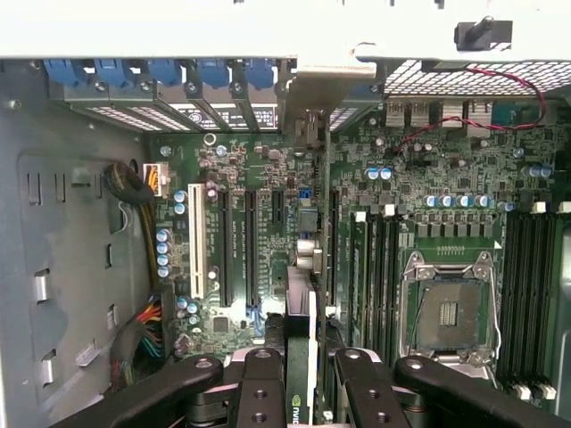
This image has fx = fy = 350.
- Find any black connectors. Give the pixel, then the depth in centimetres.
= [252, 245], 27.2cm
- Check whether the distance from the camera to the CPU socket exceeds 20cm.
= Yep
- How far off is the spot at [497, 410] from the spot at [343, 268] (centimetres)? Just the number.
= 19.6
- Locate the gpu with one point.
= [302, 330]
